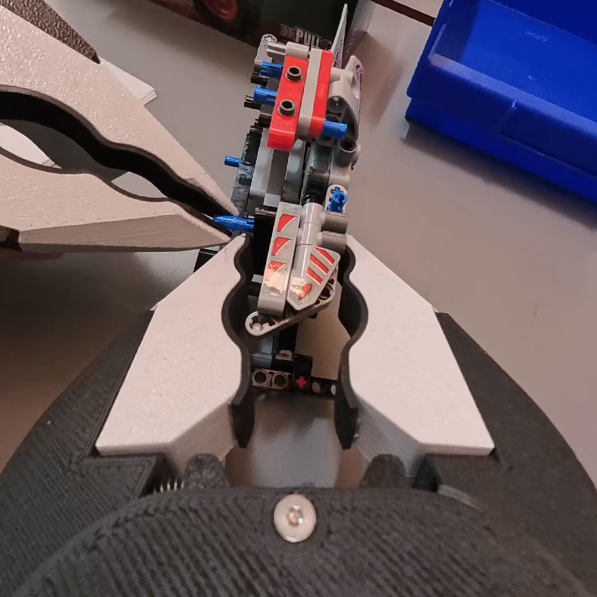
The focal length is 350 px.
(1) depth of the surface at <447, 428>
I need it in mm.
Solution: about 68 mm
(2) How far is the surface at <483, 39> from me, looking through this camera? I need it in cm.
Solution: about 33.0 cm
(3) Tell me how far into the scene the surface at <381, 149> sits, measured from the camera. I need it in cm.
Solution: about 24.3 cm
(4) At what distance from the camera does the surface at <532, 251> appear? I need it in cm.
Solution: about 22.9 cm
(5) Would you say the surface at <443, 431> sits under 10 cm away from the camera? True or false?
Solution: true
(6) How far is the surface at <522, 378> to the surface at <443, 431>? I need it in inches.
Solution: about 6.0 in
